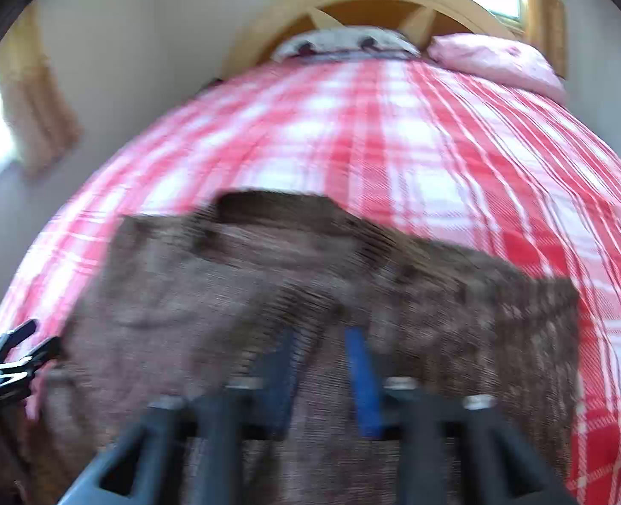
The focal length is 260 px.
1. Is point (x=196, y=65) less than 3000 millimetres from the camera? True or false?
True.
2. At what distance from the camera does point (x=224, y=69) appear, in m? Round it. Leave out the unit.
1.33
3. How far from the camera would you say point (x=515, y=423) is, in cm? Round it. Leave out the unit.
8
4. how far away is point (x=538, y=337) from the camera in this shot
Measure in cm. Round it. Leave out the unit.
10
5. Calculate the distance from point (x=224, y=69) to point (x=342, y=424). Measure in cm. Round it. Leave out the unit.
186
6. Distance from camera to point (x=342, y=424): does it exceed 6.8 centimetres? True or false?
True.
